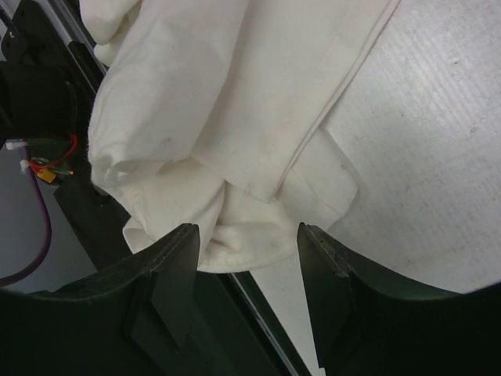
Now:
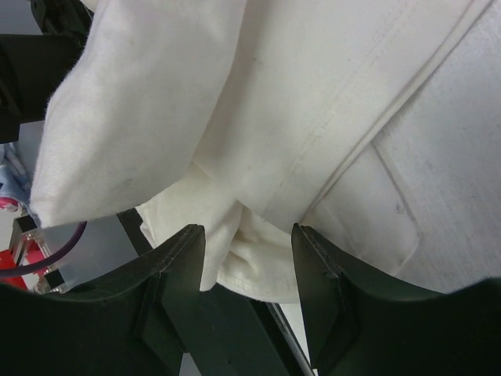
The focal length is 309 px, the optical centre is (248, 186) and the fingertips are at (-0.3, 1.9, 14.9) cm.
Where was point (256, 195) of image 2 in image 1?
[240, 174]
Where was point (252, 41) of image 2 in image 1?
[236, 63]
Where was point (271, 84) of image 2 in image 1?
[249, 91]
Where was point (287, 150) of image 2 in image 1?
[263, 136]
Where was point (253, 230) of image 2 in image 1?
[233, 211]
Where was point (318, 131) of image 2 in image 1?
[286, 120]
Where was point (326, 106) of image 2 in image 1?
[289, 102]
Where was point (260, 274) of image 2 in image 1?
[242, 245]
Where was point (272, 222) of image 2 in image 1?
[253, 195]
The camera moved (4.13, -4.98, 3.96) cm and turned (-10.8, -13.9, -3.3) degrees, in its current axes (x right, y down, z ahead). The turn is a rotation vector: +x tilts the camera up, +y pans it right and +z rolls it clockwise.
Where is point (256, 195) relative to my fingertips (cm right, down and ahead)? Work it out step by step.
Same point in image 1: (240, 174)
Lens distortion: small
Corrected for the turn = (240, 174) rotated by (10.8, 13.9, 3.3) degrees = (320, 115)
Disparity in y = 115 − 195 = -80 px
Pixels from centre = 115 − 186 = -71 px
Depth = (focal length × move down − pixels from centre × move ahead) / disparity = (309 × (-4.98) − (-71) × 3.96) / (-80) = (-1538.82 − (-281.16)) / (-80) = -1257.66 / (-80) = 15.7 cm
Right of the camera = (x − centre x) × depth / focal length = (256 − 248) × 15.7 / 309 = 0.4 cm
Down from the camera = (y − centre y) × depth / focal length = (195 − 186) × 15.7 / 309 = 0.5 cm
Offset = (right, down, depth) − fingertips = (0.4, 0.5, 15.7) − (-0.3, 1.9, 14.9) = (0.7, -1.4, 0.8) cm
Between the fingers? no
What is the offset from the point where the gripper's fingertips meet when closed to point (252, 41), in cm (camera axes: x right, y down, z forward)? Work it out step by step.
Same point in image 1: (236, 63)
Lens distortion: small
Corrected for the turn = (236, 63) rotated by (10.8, 13.9, 3.3) degrees = (325, -14)
Disparity in x = 325 − 252 = 73 px
Pixels from centre = 325 − 248 = 77 px
Depth = (focal length × move right − pixels from centre × move ahead) / disparity = (309 × 4.13 − 77 × 3.96) / 73 = (1276.17 − 304.92) / 73 = 971.25 / 73 = 13.3 cm
Right of the camera = (x − centre x) × depth / focal length = (252 − 248) × 13.3 / 309 = 0.2 cm
Down from the camera = (y − centre y) × depth / focal length = (41 − 186) × 13.3 / 309 = -6.2 cm
Offset = (right, down, depth) − fingertips = (0.2, -6.2, 13.3) − (-0.3, 1.9, 14.9) = (0.5, -8.1, -1.6) cm
Between the fingers? no
